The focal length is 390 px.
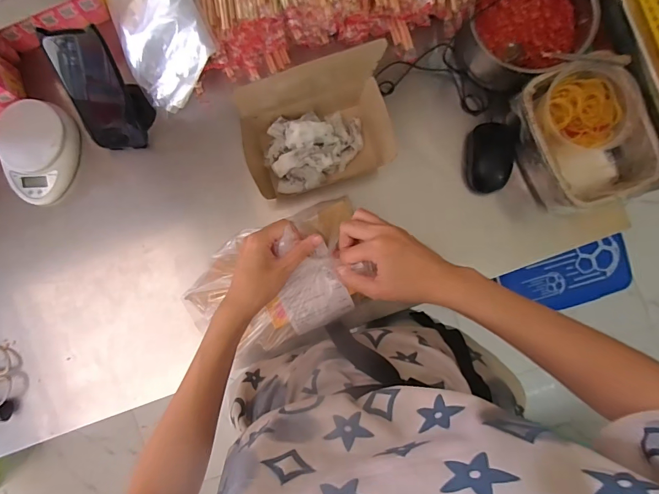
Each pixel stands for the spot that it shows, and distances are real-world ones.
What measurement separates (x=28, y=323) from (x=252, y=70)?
532 mm

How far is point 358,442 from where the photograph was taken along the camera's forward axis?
0.907 ft

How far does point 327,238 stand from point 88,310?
0.398 m

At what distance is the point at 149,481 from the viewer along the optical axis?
1.076ft

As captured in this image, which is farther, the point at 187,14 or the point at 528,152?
the point at 528,152

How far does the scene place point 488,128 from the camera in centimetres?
59.2

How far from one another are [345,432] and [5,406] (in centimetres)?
57.2

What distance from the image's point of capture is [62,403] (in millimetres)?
557

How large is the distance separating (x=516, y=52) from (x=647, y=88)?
16.3 cm

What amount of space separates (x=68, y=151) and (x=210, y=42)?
270mm

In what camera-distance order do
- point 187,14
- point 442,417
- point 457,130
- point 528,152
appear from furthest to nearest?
point 457,130 → point 528,152 → point 187,14 → point 442,417

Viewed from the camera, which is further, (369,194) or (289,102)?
(369,194)

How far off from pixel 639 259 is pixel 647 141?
1.085 meters

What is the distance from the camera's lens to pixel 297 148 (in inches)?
21.95

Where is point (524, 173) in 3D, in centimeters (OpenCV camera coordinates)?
(28.5, -10.7, 62.1)

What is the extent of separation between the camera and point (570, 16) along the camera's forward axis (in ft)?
1.922

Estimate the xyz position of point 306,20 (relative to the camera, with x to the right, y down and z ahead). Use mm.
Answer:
(-37, -313, 558)

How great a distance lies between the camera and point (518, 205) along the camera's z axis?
63.6 cm

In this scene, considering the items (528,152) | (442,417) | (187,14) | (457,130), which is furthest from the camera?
(457,130)

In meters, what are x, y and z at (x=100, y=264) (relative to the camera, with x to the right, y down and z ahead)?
(-0.361, 0.028, 0.573)

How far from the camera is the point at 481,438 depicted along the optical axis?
227mm

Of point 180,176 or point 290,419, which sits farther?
point 180,176

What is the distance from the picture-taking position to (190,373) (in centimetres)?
36.8
